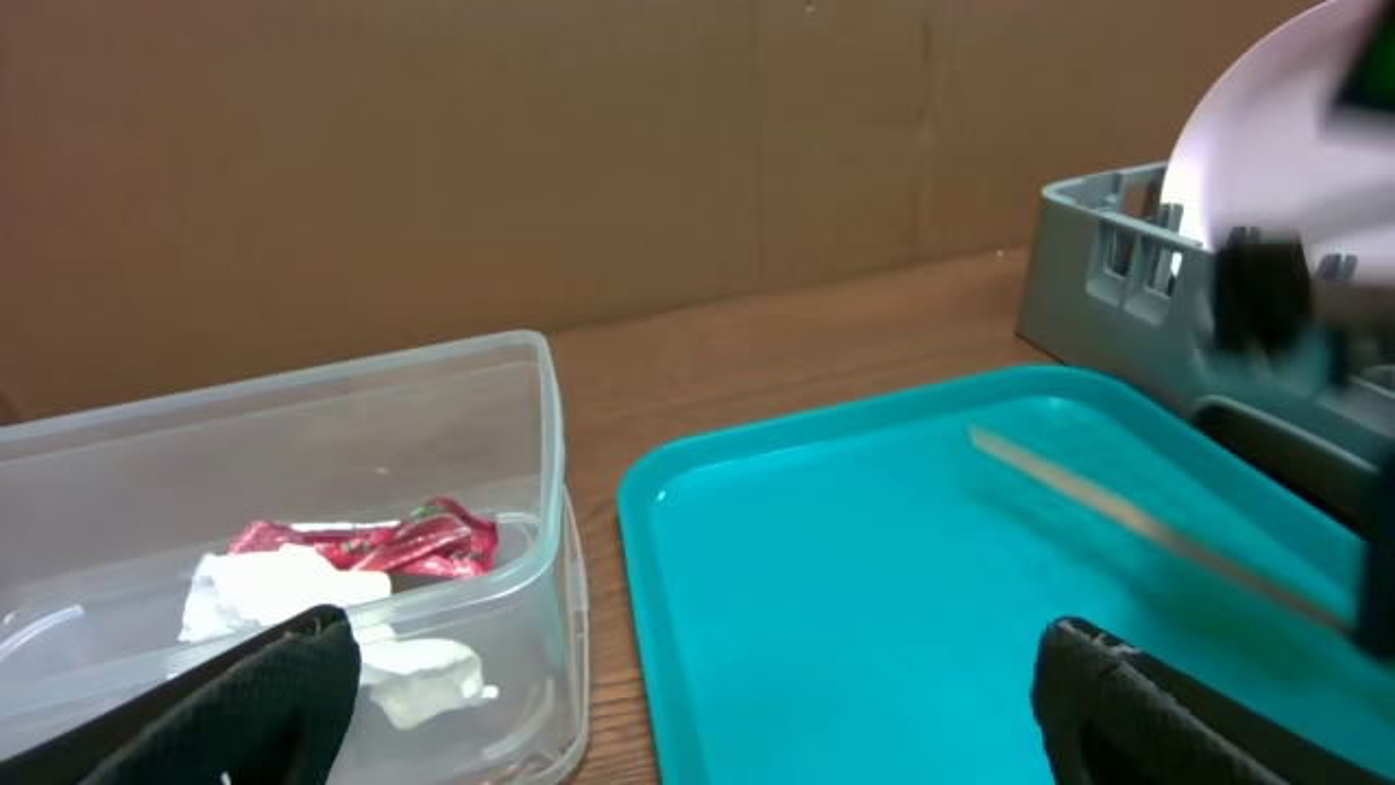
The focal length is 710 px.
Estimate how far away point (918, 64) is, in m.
0.561
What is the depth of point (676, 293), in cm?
61.4
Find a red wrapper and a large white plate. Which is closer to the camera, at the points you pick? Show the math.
Red wrapper: pixel (443, 541), depth ≈ 33.0 cm
Large white plate: pixel (1280, 173), depth ≈ 42.0 cm
Comparison: 33.0 < 42.0
Closer to the camera: red wrapper
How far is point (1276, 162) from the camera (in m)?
0.422
